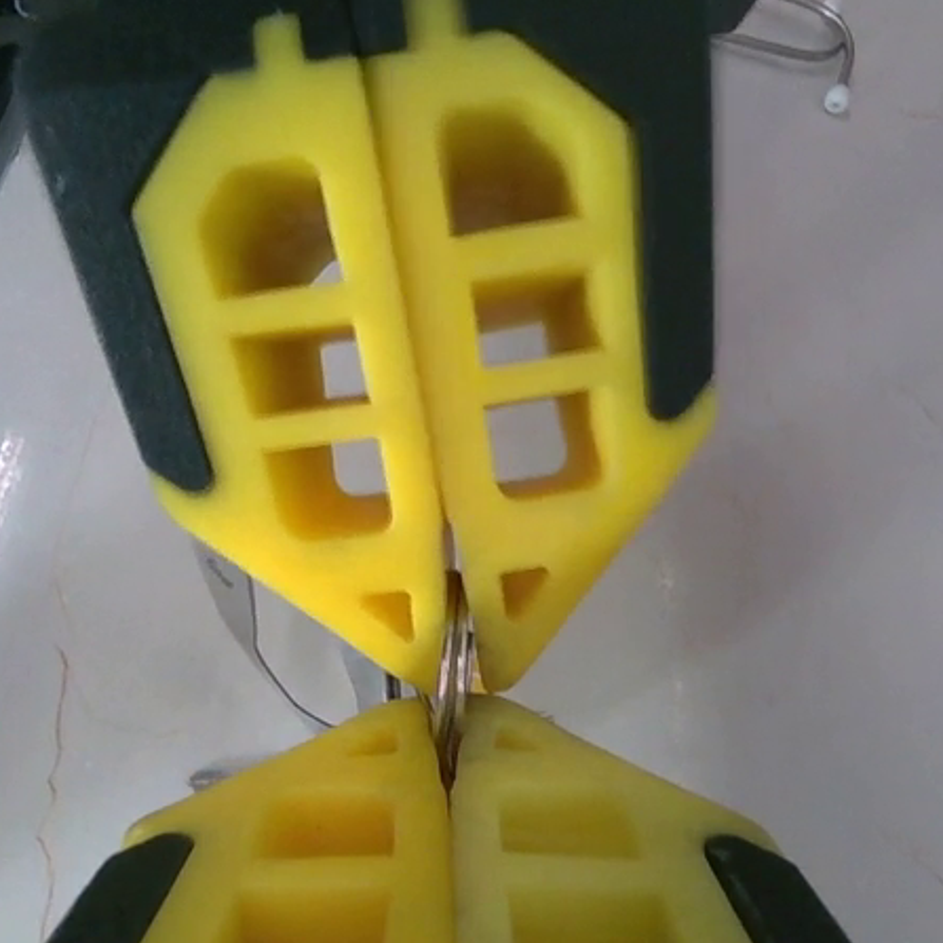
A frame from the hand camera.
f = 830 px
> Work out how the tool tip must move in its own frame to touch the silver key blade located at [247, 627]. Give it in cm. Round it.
It's 6cm to the left, 9cm down and 13cm forward.
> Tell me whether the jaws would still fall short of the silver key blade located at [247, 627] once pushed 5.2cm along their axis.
Yes.
